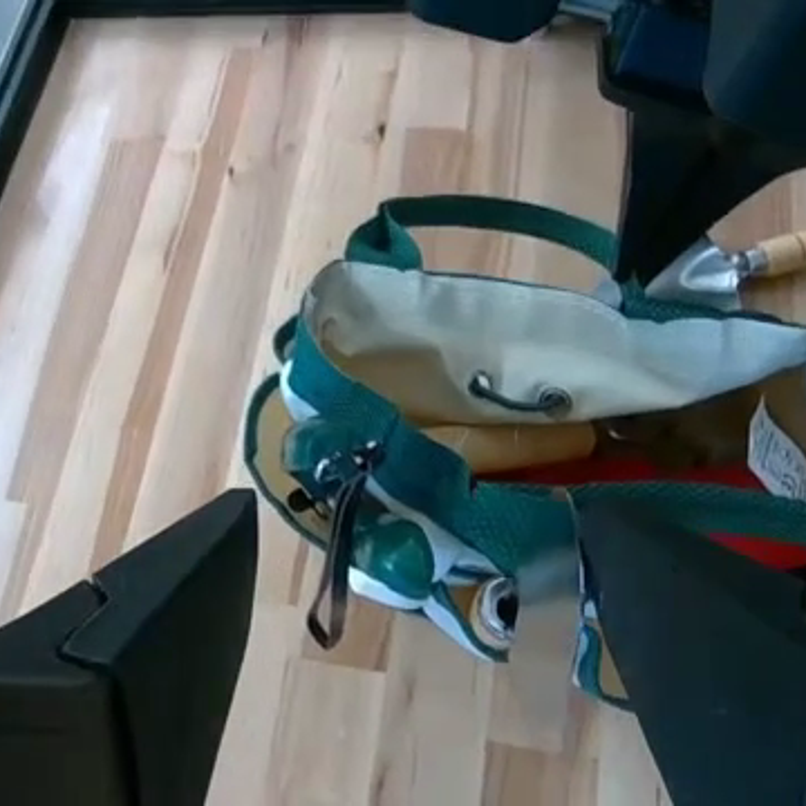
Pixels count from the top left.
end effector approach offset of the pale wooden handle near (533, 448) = 12.5 centimetres
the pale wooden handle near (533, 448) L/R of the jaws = right
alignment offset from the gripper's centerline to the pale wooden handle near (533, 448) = right 4.8 centimetres / down 3.9 centimetres
